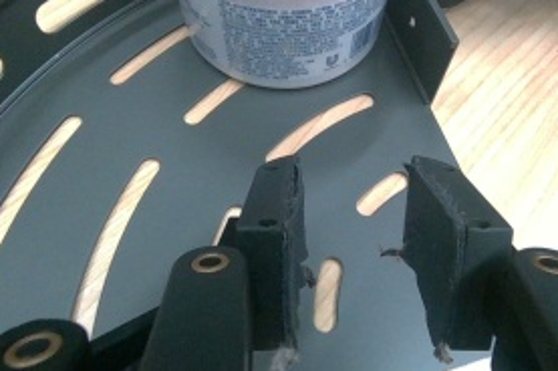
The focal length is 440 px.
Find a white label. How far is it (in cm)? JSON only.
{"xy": [281, 41], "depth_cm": 16.3}
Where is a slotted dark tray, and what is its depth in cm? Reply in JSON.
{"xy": [359, 359], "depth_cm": 14.1}
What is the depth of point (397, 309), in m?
0.15
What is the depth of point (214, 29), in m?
0.17
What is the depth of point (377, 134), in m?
0.18
